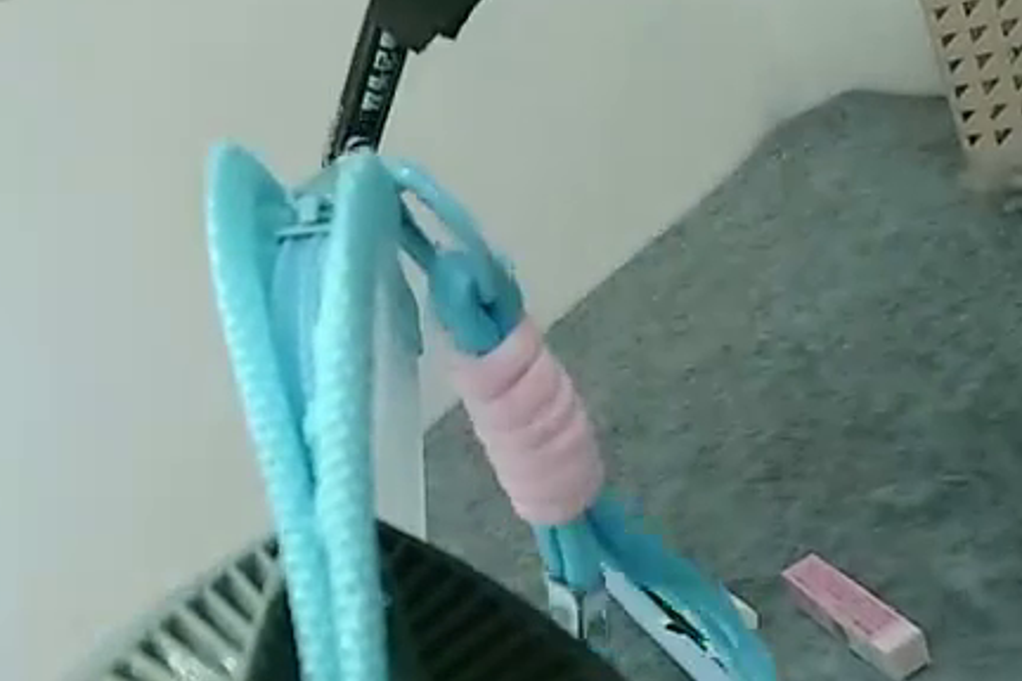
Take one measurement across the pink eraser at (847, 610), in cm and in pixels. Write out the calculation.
Actual span ≈ 6.0 cm
Endpoints: (789, 568), (924, 667)
Span in the image = √((924 − 789)² + (667 − 568)²) = 167 px
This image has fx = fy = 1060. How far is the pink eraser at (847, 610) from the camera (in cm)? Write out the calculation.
Distance = focal length × actual span ÷ span in the image = 1060 × 6.0 ÷ 167 = 38.1 cm
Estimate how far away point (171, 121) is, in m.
0.56
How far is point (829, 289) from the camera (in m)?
0.59
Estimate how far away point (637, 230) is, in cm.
74.0
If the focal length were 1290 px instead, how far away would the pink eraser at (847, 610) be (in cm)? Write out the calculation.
Distance = focal length × actual span ÷ span in the image = 1290 × 6.0 ÷ 167 = 46.3 cm
